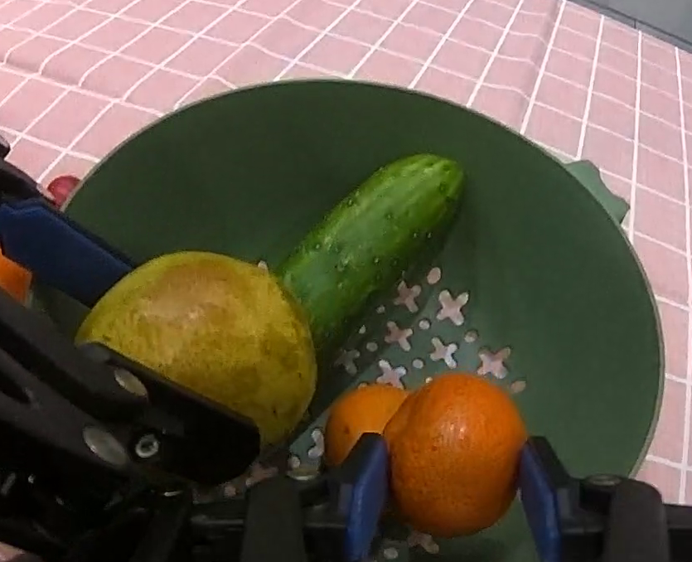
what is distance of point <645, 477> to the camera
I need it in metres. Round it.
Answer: about 0.22 metres
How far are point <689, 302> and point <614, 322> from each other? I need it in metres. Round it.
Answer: about 0.13 metres
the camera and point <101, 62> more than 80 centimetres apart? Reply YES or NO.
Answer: NO
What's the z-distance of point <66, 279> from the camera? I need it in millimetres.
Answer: about 160 millimetres
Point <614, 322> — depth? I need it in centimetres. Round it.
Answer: about 19 centimetres
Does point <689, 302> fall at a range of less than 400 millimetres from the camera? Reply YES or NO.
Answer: YES
